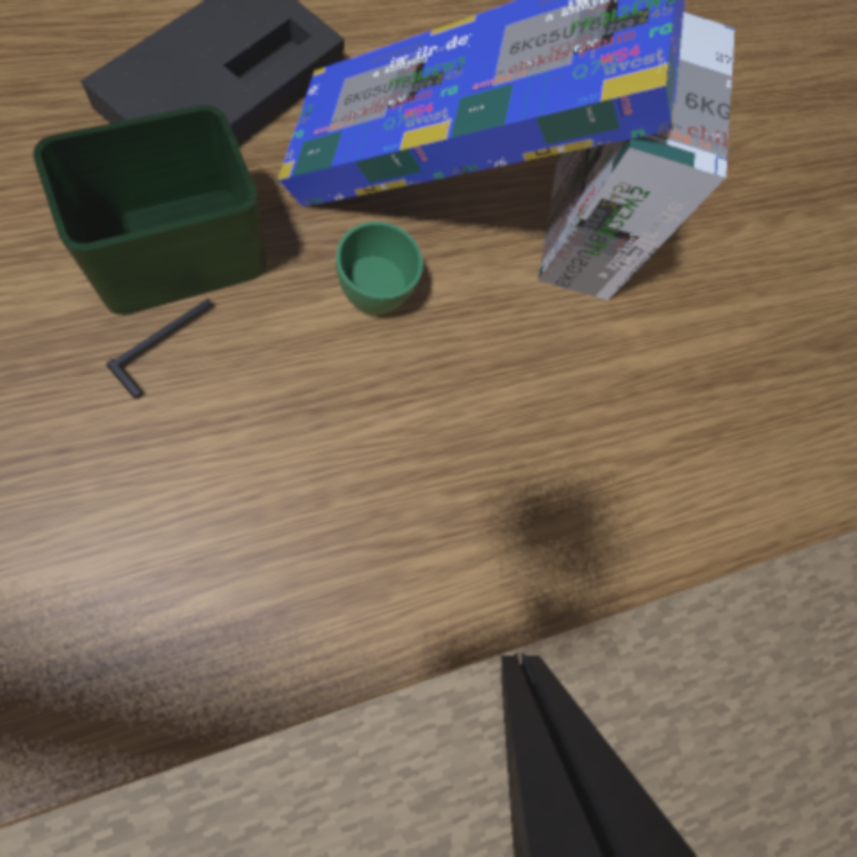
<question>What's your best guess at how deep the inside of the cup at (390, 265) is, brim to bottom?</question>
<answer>~25 mm</answer>
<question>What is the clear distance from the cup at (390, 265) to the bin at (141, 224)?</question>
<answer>~40 mm</answer>
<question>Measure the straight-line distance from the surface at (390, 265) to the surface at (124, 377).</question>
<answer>~159 mm</answer>
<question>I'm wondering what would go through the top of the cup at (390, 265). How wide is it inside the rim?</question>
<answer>~43 mm</answer>
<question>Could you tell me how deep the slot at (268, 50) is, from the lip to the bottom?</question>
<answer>~16 mm</answer>
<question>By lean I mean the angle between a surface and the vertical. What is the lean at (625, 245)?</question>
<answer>~0°</answer>
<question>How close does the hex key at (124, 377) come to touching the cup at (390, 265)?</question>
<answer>~71 mm</answer>
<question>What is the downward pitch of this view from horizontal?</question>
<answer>~70°</answer>
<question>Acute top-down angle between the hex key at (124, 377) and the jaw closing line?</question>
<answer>~42°</answer>
